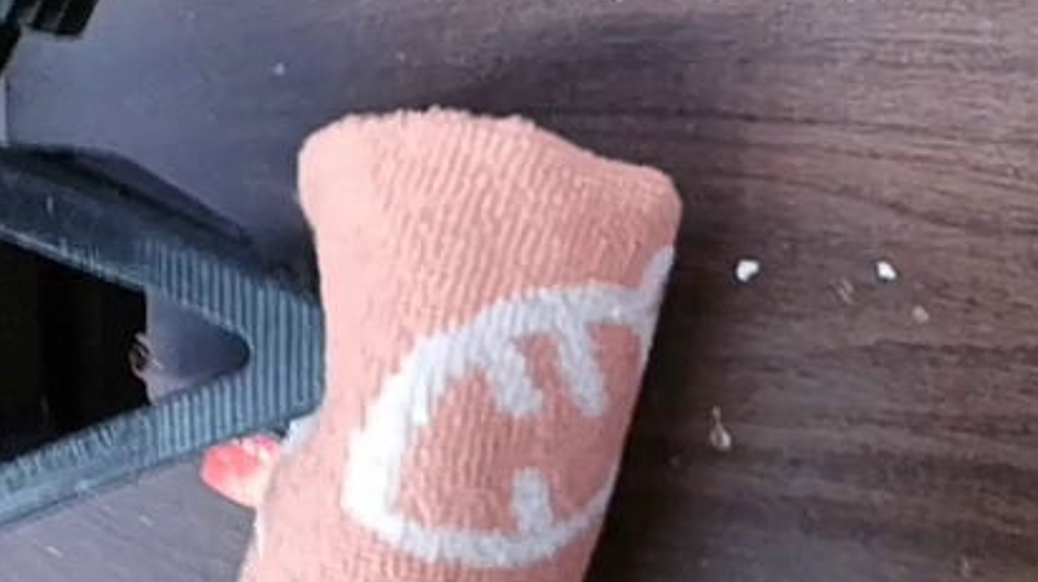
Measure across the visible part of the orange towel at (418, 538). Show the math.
Physical size ≈ 4.7 cm
Opposite edges: (264, 506), (582, 573)
Size in the image = sqrt((582 - 264)^2 + (573 - 506)^2) = 325 px
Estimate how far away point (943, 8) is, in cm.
11.2
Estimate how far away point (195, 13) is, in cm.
20.7
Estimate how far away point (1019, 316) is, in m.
0.11
